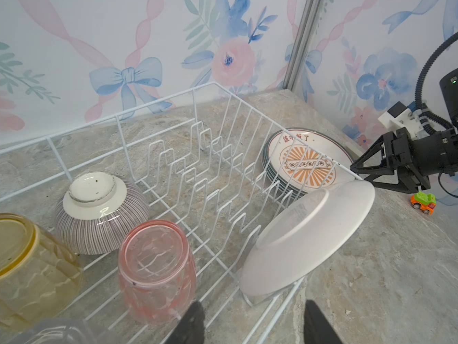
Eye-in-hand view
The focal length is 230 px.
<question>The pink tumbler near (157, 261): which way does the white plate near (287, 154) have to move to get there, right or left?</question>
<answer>Left</answer>
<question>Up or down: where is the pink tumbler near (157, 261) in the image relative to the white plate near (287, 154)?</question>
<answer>Down</answer>
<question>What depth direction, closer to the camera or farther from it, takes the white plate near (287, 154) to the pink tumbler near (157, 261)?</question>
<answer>Closer</answer>
